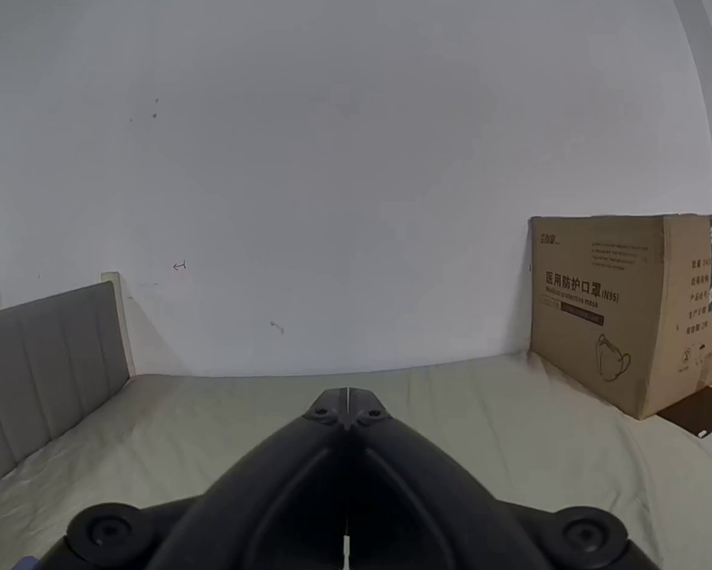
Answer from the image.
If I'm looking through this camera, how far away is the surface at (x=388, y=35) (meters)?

It's roughly 1.012 meters from the lens.

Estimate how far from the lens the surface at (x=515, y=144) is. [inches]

That's 43.6 inches.

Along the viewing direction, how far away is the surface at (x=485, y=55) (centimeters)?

Depth: 104.1 centimeters.

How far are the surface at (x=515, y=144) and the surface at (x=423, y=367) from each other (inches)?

About 33.9 inches.

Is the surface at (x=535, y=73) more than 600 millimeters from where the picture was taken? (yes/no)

Yes.

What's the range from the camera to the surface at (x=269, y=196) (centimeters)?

The camera is 108.7 centimeters from the surface at (x=269, y=196).

